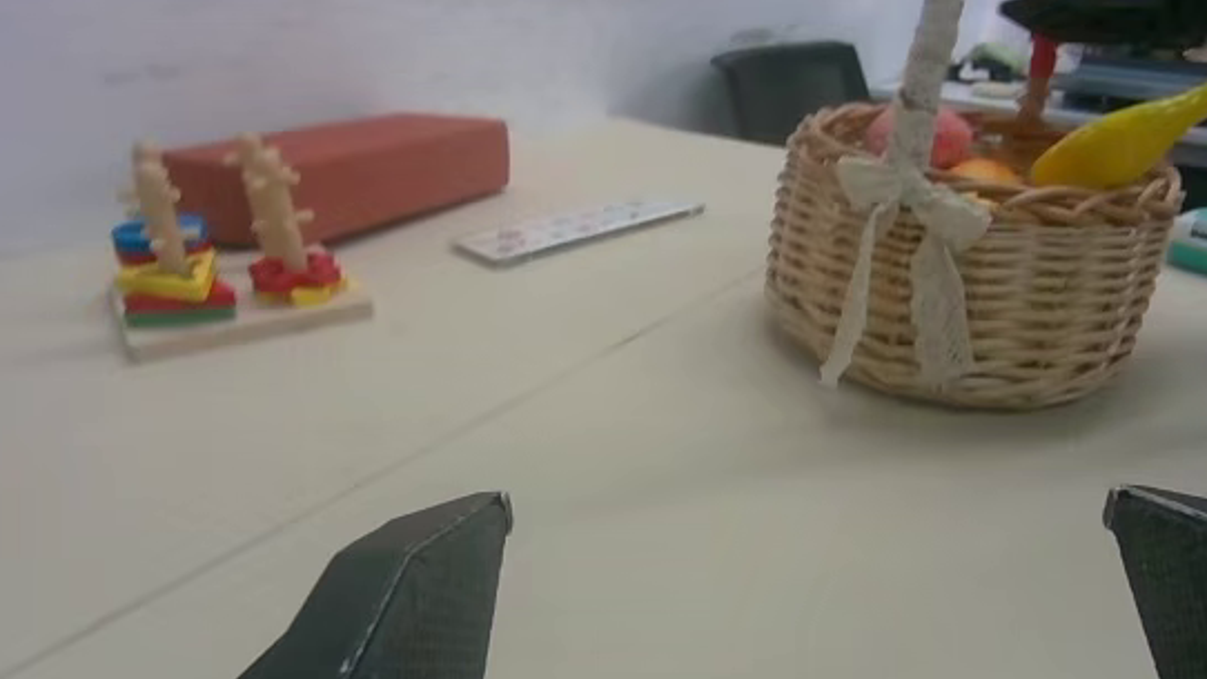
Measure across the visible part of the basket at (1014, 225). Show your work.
Actual size ~ 18.4 cm
Edges: (838, 108), (1144, 312)
Size in pixels = sqrt((1144 - 838)**2 + (312 - 108)**2) = 368 px
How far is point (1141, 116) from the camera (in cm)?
38.8
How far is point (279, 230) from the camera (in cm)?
46.1
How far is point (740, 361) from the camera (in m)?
0.441
